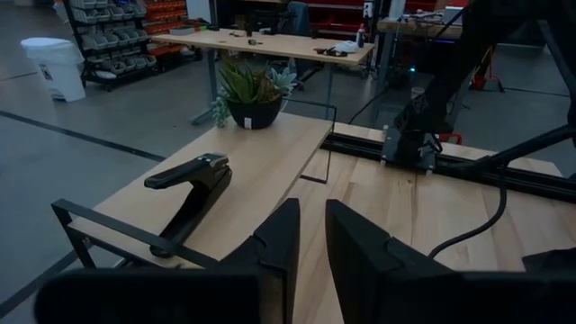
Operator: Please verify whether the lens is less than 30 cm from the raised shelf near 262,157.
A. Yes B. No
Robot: B.
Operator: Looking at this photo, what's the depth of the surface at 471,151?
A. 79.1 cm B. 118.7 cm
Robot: A.
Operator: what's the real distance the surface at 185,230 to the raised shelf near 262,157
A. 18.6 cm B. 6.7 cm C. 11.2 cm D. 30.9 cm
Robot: A.
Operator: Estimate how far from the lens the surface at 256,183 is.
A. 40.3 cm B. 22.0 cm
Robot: A.
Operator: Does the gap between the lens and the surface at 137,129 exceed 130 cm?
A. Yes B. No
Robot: A.
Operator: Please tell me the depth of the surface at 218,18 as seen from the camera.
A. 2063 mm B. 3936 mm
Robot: B.
